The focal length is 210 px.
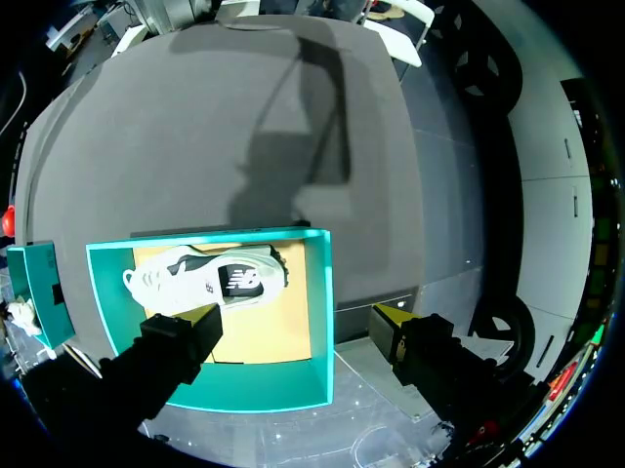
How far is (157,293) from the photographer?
0.26 meters

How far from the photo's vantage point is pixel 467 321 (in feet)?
4.91

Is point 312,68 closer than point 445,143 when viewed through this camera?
Yes

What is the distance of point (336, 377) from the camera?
1.356 ft

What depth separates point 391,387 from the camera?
187mm

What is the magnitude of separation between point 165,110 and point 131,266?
1.112 ft

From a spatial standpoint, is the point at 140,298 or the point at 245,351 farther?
the point at 245,351

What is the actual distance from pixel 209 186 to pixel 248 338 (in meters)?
0.30

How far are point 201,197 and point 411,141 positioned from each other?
0.48 m

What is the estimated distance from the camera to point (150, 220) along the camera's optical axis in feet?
1.08

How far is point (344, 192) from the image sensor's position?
391 millimetres

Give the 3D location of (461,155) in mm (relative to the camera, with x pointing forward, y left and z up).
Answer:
(1351, -1400, 686)

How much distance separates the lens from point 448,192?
1.33 metres

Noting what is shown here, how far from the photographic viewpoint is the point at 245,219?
362mm

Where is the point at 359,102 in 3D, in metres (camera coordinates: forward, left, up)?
(0.387, -0.125, 0.292)

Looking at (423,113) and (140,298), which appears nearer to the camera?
(140,298)

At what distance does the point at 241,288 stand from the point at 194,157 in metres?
0.26

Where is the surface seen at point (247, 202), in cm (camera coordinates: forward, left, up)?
(36.1, 10.2, 5.4)

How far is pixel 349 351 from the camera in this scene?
367 mm

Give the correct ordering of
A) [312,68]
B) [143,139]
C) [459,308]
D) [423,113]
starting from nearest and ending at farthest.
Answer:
[143,139] → [312,68] → [423,113] → [459,308]

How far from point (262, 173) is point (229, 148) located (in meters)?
0.08

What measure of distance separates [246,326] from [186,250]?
0.604 feet

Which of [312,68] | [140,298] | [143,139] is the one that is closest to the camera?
[140,298]
